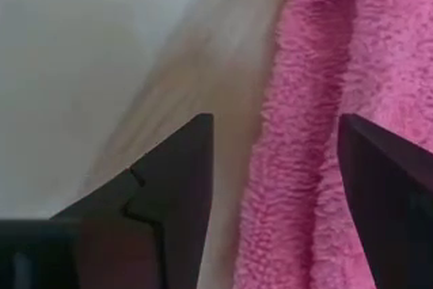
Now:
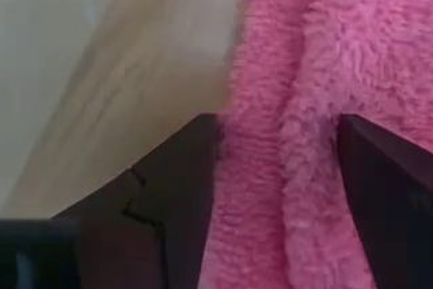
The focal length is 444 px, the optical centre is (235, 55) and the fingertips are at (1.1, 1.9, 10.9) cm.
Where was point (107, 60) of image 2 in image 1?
[158, 95]
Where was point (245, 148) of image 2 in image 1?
[276, 177]
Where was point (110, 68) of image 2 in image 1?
[159, 102]
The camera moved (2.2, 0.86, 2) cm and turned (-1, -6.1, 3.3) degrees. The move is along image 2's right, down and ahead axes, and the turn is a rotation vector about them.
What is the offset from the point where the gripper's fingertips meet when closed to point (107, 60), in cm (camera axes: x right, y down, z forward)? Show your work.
Match in image 1: (158, 95)
Lens distortion: small
Without the rotation = (158, 95) rotated by (1, 6.1, -3.3) degrees = (208, 90)
Disparity in x = 208 − 107 = 101 px
Pixels from centre = 208 − 235 = -27 px
Depth = (focal length × move right − pixels from centre × move ahead) ÷ disparity = (444 × 2.2 − (-27) × 2) ÷ 101 = (976.8 − (-54)) ÷ 101 = 1030.8 ÷ 101 = 10.2 cm
Right of the camera = (x − centre x) × depth ÷ focal length = (107 − 235) × 10.2 ÷ 444 = -2.9 cm
Down from the camera = (y − centre y) × depth ÷ focal length = (60 − 55) × 10.2 ÷ 444 = 0.1 cm
Offset = (right, down, depth) − fingertips = (-2.9, 0.1, 10.2) − (1.1, 1.9, 10.9) = (-4.0, -1.8, -0.7) cm
Between the fingers? no
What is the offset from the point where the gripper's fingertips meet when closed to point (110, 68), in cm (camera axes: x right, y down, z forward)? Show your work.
Match in image 1: (159, 102)
Lens distortion: small
Without the rotation = (159, 102) rotated by (1, 6.1, -3.3) degrees = (210, 97)
Disparity in x = 210 − 110 = 100 px
Pixels from centre = 210 − 235 = -25 px
Depth = (focal length × move right − pixels from centre × move ahead) ÷ disparity = (444 × 2.2 − (-25) × 2) ÷ 100 = (976.8 − (-50)) ÷ 100 = 1026.8 ÷ 100 = 10.3 cm
Right of the camera = (x − centre x) × depth ÷ focal length = (110 − 235) × 10.3 ÷ 444 = -2.9 cm
Down from the camera = (y − centre y) × depth ÷ focal length = (68 − 55) × 10.3 ÷ 444 = 0.3 cm
Offset = (right, down, depth) − fingertips = (-2.9, 0.3, 10.3) − (1.1, 1.9, 10.9) = (-4.0, -1.6, -0.6) cm
Between the fingers? maybe
